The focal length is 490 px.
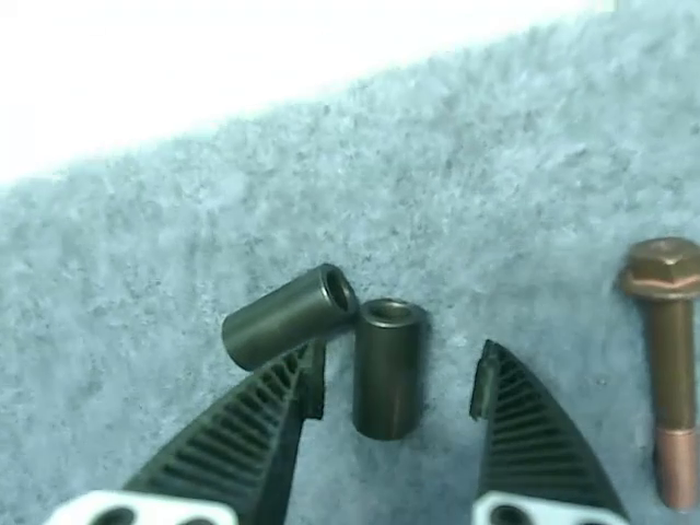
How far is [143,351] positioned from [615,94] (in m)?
0.15

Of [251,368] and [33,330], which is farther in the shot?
[33,330]

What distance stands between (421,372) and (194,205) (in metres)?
0.08

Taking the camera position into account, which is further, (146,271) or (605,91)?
(146,271)

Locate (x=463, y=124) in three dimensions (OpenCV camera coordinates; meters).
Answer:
(0.025, -0.034, 0.121)

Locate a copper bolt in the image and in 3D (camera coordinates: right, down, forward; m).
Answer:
(667, 350), at (0.073, 0.021, 0.118)

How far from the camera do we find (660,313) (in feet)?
0.38

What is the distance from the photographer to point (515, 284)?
129 mm

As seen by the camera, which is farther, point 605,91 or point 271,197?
point 271,197

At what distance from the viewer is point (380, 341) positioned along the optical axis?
0.13 meters

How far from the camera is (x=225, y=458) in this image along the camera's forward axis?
86mm

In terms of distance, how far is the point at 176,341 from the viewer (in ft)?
0.51

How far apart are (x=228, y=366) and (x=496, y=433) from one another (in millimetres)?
92

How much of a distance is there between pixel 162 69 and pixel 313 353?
0.283 ft

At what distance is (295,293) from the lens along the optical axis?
0.418 feet

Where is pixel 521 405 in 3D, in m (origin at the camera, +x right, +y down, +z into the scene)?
(0.033, 0.029, 0.102)

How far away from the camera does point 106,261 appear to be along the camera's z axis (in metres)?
0.15

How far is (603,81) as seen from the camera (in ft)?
0.37
